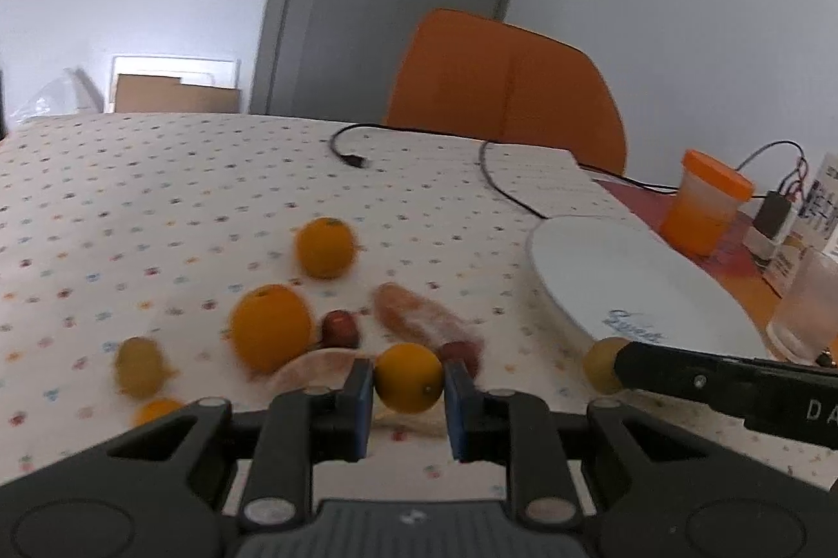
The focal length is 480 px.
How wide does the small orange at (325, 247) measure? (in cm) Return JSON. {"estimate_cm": 3.7}
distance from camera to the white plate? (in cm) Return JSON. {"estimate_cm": 36.9}
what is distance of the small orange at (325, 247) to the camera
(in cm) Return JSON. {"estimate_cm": 28.3}
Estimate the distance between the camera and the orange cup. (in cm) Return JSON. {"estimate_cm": 48.1}
